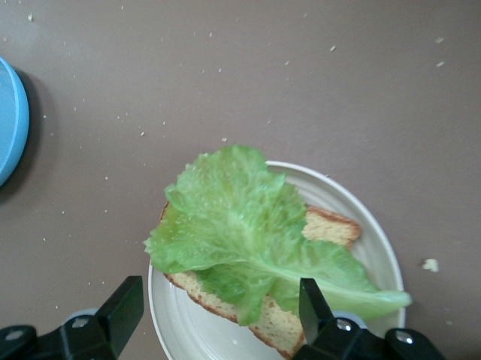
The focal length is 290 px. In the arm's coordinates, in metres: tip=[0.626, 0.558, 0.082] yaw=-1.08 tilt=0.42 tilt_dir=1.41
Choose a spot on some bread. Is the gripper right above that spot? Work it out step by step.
Bread: pixel (278, 328)
Spot straight below the gripper: (243, 275)
Offset right in the picture ≈ 0.015 m
Offset up in the picture ≈ -0.044 m
Picture right, in the arm's axes = (cos(yaw), sin(yaw)) = (cos(-1.08), sin(-1.08)) = (0.471, -0.882)
Picture up, in the arm's axes = (-sin(yaw), cos(yaw)) = (0.882, 0.471)
Move = offset right · picture right + offset up · picture up = 0.015 · (0.471, -0.882) + (-0.044) · (0.882, 0.471) = (-0.032, -0.034) m
Goal = tip + move = (0.626, 0.558) + (-0.032, -0.034) = (0.594, 0.524) m
Distance to move = √((-0.032)² + (-0.034)²) = 0.047 m
Lined up (within 0.02 m)? 0.047 ≥ 0.02, so no
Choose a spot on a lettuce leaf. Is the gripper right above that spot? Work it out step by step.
Lettuce leaf: pixel (231, 226)
Spot straight below the gripper: (243, 275)
Offset right in the picture ≈ -0.007 m
Offset up in the picture ≈ 0.033 m
Picture right, in the arm's axes = (cos(yaw), sin(yaw)) = (cos(-1.08), sin(-1.08)) = (0.471, -0.882)
Picture up, in the arm's axes = (-sin(yaw), cos(yaw)) = (0.882, 0.471)
Move = offset right · picture right + offset up · picture up = -0.007 · (0.471, -0.882) + 0.033 · (0.882, 0.471) = (0.026, 0.022) m
Goal = tip + move = (0.626, 0.558) + (0.026, 0.022) = (0.652, 0.580) m
Distance to move = √(0.026² + 0.022²) = 0.034 m
Lined up (within 0.02 m)? 0.034 ≥ 0.02, so no
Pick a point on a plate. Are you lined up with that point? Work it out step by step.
Plate: pixel (191, 333)
Spot straight below the gripper: (243, 275)
Offset right in the picture ≈ -0.065 m
Offset up in the picture ≈ -0.060 m
Picture right, in the arm's axes = (cos(yaw), sin(yaw)) = (cos(-1.08), sin(-1.08)) = (0.471, -0.882)
Picture up, in the arm's axes = (-sin(yaw), cos(yaw)) = (0.882, 0.471)
Move = offset right · picture right + offset up · picture up = -0.065 · (0.471, -0.882) + (-0.060) · (0.882, 0.471) = (-0.084, 0.029) m
Goal = tip + move = (0.626, 0.558) + (-0.084, 0.029) = (0.542, 0.587) m
Distance to move = √((-0.084)² + 0.029²) = 0.089 m
Lined up (within 0.02 m)? 0.089 ≥ 0.02, so no
